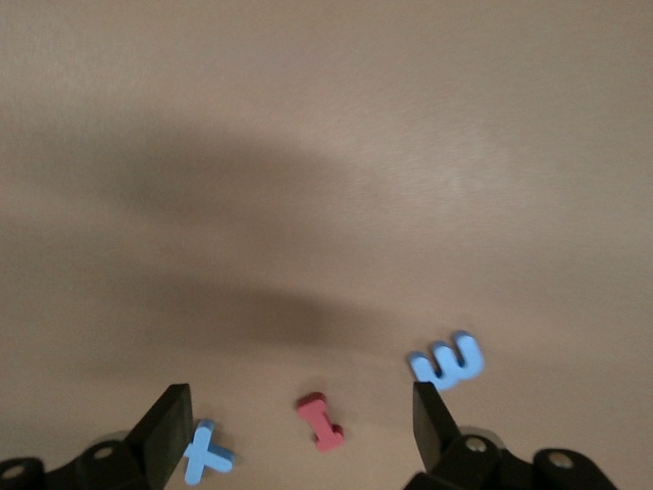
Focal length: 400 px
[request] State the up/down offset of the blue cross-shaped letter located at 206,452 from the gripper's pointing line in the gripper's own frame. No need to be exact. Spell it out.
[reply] seven centimetres down
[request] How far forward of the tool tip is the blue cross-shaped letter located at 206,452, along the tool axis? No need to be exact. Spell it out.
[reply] six centimetres
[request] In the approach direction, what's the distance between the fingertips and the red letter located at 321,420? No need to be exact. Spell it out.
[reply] six centimetres
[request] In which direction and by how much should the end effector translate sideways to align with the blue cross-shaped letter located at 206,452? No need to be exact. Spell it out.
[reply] six centimetres left
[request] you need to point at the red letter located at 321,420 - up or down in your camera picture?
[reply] down
